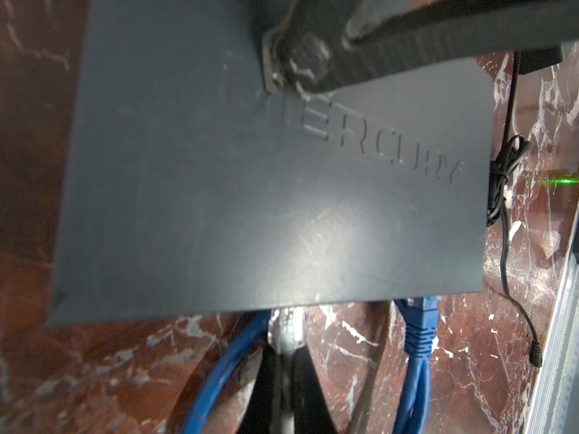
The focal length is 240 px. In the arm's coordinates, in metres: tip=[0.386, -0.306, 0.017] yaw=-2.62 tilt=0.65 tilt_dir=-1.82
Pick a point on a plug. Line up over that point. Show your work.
Plug: at (287, 324)
Going straight down, the gripper lands at: (279, 349)
Offset right in the picture ≈ -0.006 m, after correcting for the viewing angle (in raw pixels, the point is right of the landing spot)
Offset up in the picture ≈ 0.017 m
Picture right, in the arm's axes = (cos(yaw), sin(yaw)) = (cos(-2.62), sin(-2.62)) = (-0.867, -0.498)
Picture up, in the arm's axes = (-sin(yaw), cos(yaw)) = (0.498, -0.867)
Move = offset right × picture right + offset up × picture up = -0.006 × (-0.867, -0.498) + 0.017 × (0.498, -0.867) = (0.014, -0.012) m
Target = tip + move = (0.386, -0.306) + (0.014, -0.012) = (0.400, -0.318) m
Length of the move = √(0.014² + (-0.012)²) = 0.018 m
Lined up to begin with (within 0.02 m)? 0.018 < 0.02, so yes
